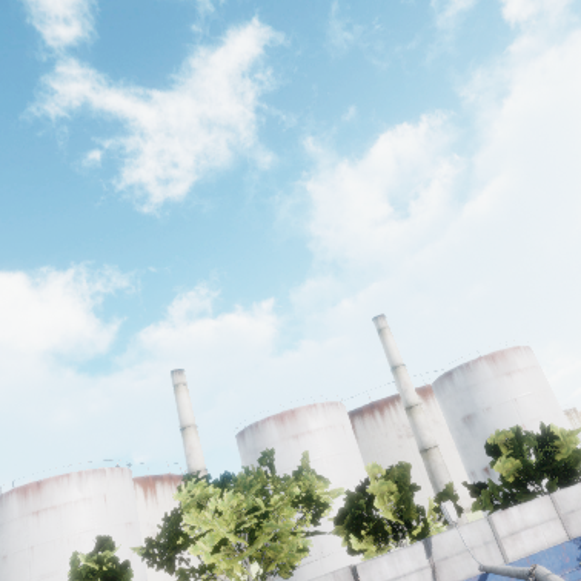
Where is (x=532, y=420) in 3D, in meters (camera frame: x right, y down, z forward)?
(26.54, 14.45, 51.10)

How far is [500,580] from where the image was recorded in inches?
637

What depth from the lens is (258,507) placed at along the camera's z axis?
21708 mm

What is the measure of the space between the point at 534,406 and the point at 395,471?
37588mm

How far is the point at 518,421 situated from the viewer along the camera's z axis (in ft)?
168

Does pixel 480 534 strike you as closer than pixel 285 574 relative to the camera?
Yes

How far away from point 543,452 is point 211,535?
17.4m

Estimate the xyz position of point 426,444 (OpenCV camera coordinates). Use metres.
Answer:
(14.55, 16.66, 50.30)

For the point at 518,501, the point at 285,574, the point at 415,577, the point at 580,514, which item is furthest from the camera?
the point at 518,501

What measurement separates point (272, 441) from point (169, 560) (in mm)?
27555

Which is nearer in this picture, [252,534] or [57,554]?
[252,534]

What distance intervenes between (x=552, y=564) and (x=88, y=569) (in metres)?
20.4

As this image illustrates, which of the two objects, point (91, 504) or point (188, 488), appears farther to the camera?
point (91, 504)

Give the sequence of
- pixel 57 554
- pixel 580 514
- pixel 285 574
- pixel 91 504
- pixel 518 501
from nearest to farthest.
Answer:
pixel 580 514
pixel 285 574
pixel 518 501
pixel 57 554
pixel 91 504

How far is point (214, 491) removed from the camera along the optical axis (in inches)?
888

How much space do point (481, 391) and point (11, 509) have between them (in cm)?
4916

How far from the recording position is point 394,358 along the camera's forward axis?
55.0 metres

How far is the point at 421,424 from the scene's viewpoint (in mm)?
51282

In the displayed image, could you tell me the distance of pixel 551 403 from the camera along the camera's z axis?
52.8 m

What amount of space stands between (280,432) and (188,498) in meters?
28.4

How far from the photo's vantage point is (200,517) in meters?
22.1

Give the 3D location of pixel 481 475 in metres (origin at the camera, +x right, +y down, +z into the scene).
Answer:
(21.61, 21.09, 52.64)

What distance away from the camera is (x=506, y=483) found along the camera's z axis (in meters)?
22.8
